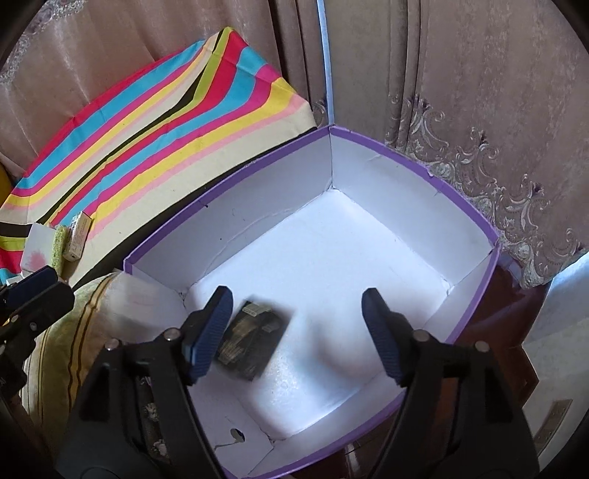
### Going by depth from the camera, is the spot at pixel (382, 323) the nearer one relative to the spot at pixel (150, 148)? Reply YES or NO.
YES

### The spot at pixel (382, 323) is how far from the spot at pixel (169, 205)?
Estimated: 24.7 cm.

### Measure the spot at pixel (150, 148) to the spot at pixel (388, 406), straight line.
roughly 48.6 cm

### In this picture, how far from the camera is the spot at pixel (169, 205)?
Estimated at 23.3 cm.

